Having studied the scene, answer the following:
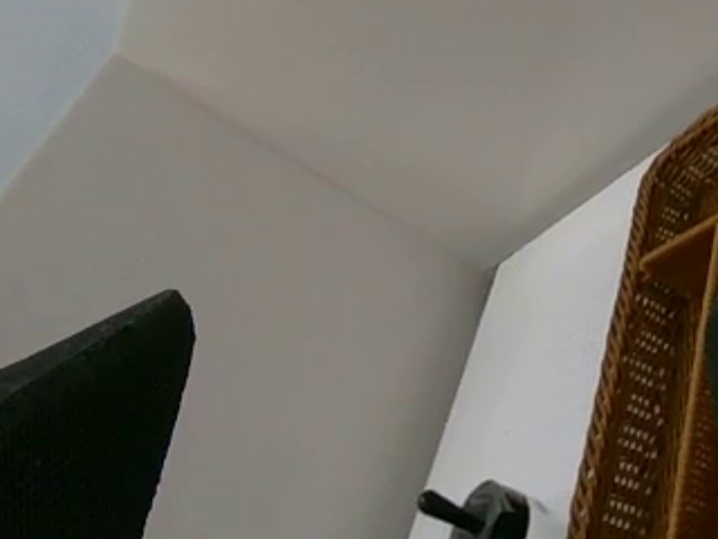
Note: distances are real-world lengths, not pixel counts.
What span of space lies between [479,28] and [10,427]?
82.0 cm

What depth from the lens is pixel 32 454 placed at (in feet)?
0.35

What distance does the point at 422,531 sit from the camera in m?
0.93

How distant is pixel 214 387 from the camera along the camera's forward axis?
3.280 ft

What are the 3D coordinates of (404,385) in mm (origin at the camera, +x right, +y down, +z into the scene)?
(59, 139, 1091)

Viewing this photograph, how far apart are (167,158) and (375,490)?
0.46 meters

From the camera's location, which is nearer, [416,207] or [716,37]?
[716,37]

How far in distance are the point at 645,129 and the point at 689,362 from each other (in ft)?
1.16

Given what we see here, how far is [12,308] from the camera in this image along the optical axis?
0.95 meters

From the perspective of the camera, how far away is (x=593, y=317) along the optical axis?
2.656ft

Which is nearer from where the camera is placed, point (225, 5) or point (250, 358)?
point (225, 5)

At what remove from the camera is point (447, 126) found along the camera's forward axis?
39.31 inches

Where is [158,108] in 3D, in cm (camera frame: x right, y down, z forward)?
(-24.1, -19.7, 110.0)

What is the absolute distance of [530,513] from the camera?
0.56 m

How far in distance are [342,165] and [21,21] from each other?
0.43 meters

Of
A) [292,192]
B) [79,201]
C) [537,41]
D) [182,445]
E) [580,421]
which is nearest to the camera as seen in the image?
[580,421]

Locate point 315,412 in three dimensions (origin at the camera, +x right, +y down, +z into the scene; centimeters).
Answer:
(-4.6, 16.0, 103.4)

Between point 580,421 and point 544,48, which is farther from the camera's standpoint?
point 544,48

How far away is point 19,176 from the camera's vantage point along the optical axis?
1.00 m

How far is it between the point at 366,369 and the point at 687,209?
1.602 feet

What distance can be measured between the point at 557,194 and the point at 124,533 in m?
0.94

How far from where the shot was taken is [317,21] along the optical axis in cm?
93.2

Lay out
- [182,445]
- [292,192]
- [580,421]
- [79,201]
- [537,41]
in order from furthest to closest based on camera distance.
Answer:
1. [292,192]
2. [79,201]
3. [182,445]
4. [537,41]
5. [580,421]
